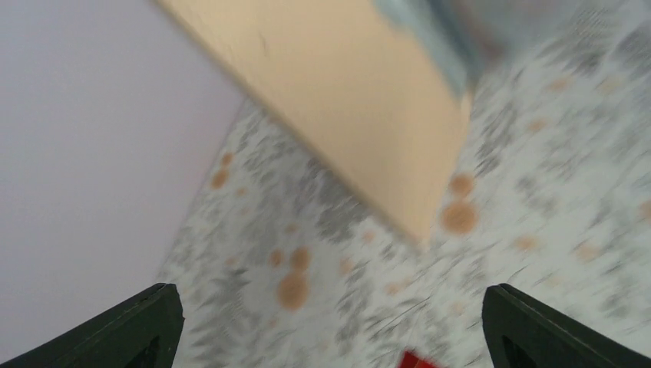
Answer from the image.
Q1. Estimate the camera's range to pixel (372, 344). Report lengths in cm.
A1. about 34.8 centimetres

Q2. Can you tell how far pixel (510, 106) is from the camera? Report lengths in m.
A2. about 0.393 metres

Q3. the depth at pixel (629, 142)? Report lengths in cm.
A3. about 31.9 centimetres

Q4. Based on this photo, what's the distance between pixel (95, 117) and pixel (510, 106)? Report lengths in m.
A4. about 0.539 metres

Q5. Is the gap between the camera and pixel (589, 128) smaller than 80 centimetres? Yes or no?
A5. yes

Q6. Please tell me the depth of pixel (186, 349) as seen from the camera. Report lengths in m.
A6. about 0.459 metres

